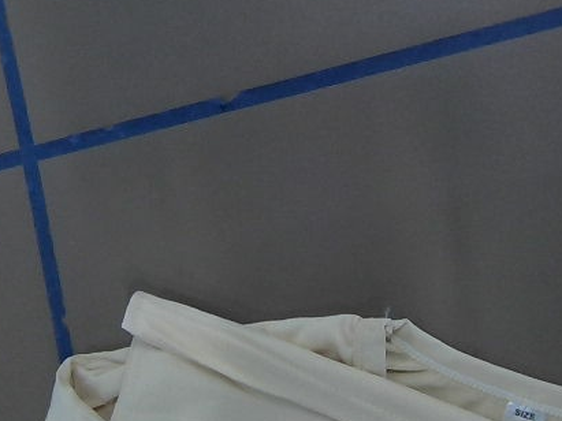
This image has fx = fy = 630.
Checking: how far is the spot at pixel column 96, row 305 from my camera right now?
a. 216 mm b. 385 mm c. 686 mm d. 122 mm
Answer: b
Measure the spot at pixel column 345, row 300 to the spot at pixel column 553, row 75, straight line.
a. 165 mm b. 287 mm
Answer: a
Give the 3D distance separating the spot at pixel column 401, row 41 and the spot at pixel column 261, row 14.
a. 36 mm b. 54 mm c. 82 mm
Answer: c
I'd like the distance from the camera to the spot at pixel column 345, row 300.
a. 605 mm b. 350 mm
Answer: b
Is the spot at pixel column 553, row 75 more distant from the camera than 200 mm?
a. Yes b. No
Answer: a
